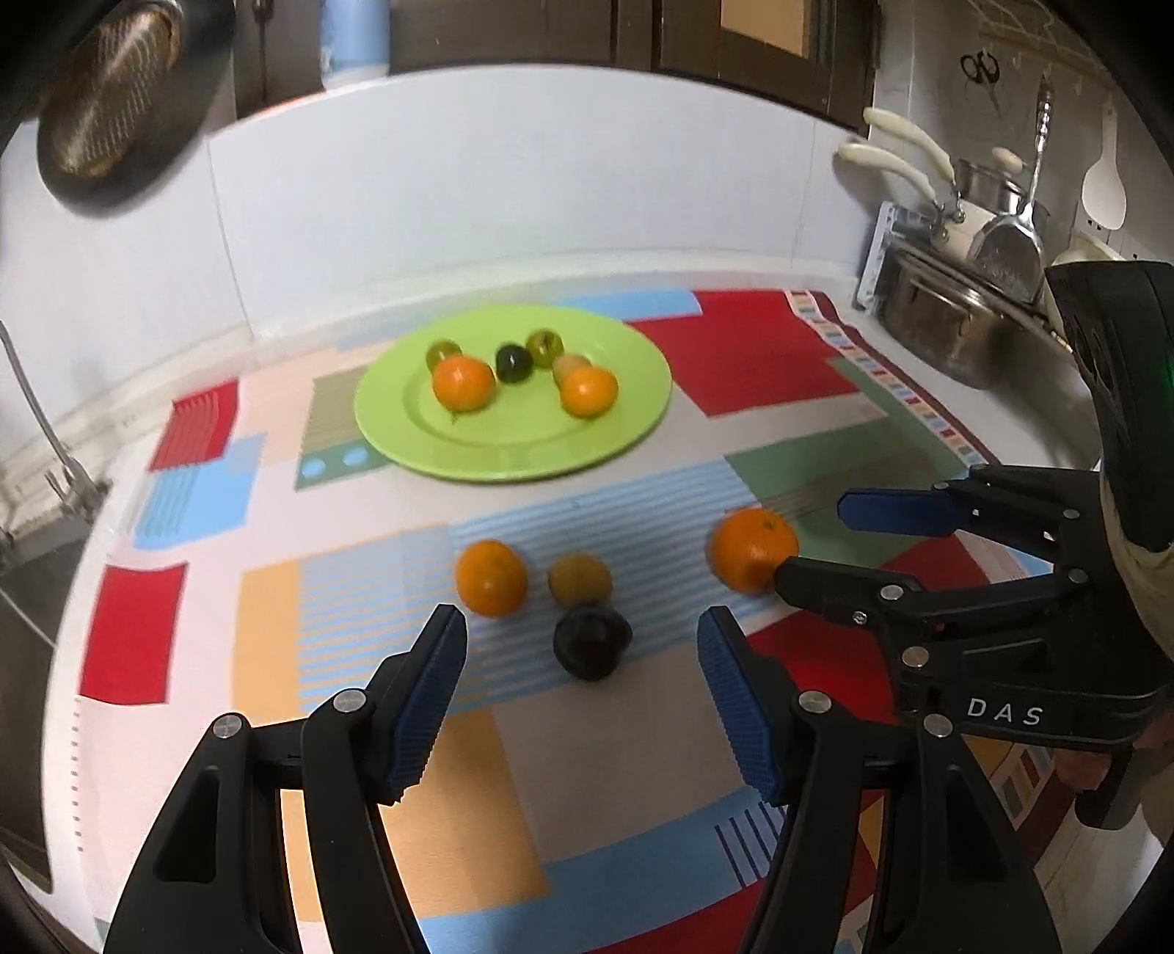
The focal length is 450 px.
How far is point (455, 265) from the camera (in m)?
0.35
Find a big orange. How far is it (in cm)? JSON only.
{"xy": [752, 541], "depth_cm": 18.5}
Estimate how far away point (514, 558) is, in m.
0.19
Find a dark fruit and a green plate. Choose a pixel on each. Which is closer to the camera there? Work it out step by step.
Dark fruit: at (593, 637), depth ≈ 16.3 cm
Green plate: at (523, 439), depth ≈ 26.9 cm
Compare the depths: 16.3 < 26.9
Closer to the camera: dark fruit
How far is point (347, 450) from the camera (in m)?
0.27
